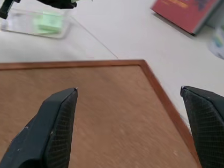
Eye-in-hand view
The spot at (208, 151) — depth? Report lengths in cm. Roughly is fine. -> Roughly 8 centimetres.
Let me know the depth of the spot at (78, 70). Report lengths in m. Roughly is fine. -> Looks like 0.36 metres.
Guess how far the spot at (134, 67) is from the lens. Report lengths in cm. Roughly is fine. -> Estimated at 40 centimetres.
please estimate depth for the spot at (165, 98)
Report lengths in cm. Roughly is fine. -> It's about 35 centimetres away.
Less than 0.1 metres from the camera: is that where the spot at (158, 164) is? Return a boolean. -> false
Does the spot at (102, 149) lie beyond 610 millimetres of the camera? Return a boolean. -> false
